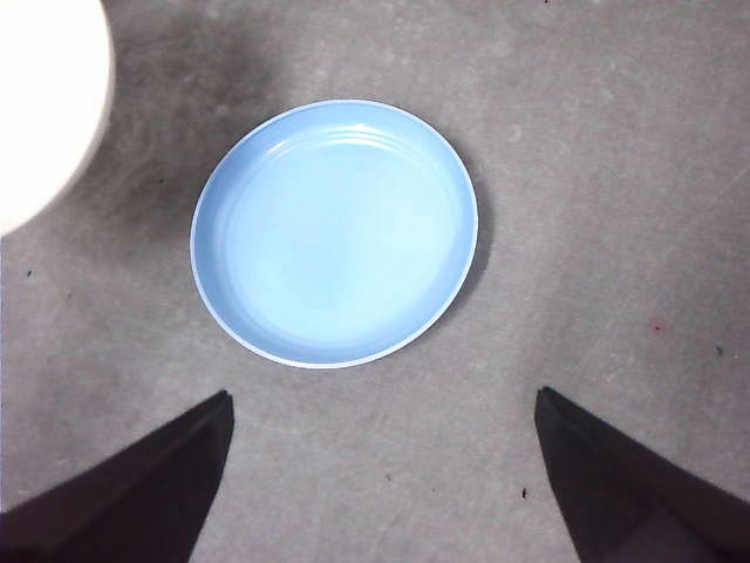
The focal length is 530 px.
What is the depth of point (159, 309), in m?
0.384
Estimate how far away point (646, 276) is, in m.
0.348
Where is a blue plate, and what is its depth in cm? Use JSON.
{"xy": [334, 233], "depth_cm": 38.0}
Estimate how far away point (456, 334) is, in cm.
35.2
